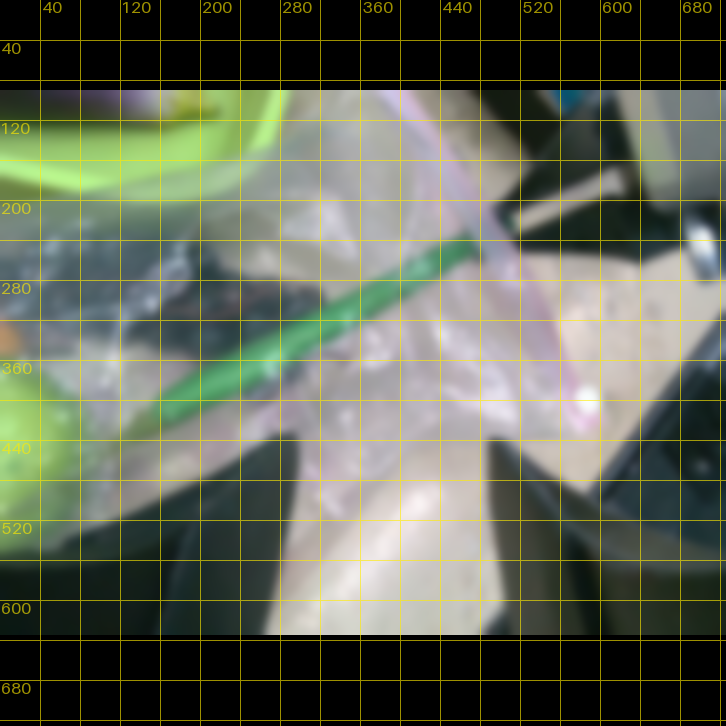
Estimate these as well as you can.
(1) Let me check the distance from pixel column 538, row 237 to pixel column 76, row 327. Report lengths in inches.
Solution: 7.4 in or so.
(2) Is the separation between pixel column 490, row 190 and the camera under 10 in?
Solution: No.
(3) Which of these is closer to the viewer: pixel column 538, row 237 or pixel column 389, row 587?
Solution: Pixel column 538, row 237, by the look of it.
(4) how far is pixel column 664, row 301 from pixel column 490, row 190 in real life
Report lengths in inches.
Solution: Best guess: 9.0 in.
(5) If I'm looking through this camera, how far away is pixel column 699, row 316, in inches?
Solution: Roughly 19.5 in.
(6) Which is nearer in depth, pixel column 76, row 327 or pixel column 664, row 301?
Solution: Pixel column 76, row 327 is the nearer one.
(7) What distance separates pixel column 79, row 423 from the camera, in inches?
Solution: That's 7.4 in.
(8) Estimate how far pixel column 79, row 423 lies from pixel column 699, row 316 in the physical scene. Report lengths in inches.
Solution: Estimated: 22.3 in.
